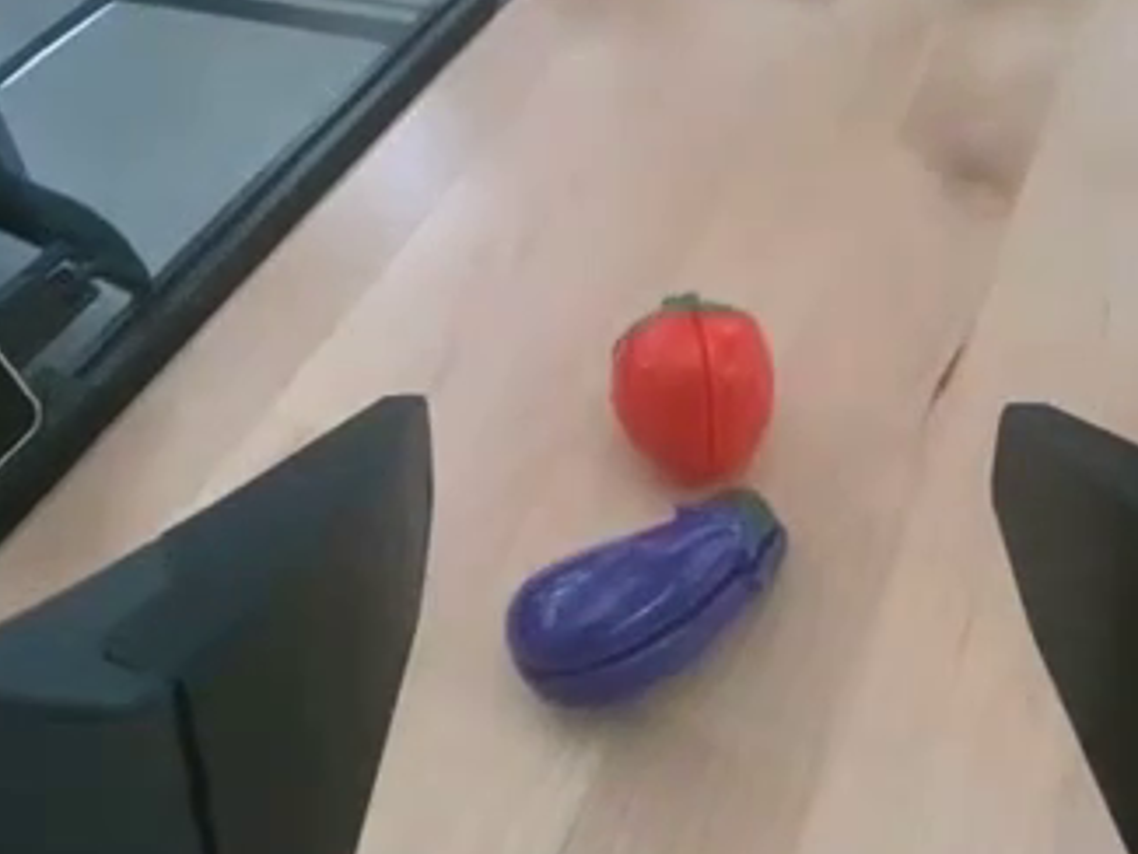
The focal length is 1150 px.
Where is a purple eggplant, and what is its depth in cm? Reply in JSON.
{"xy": [625, 610], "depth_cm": 25.0}
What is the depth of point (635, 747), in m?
0.26
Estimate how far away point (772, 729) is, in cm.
25.8
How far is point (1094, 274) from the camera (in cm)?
34.6
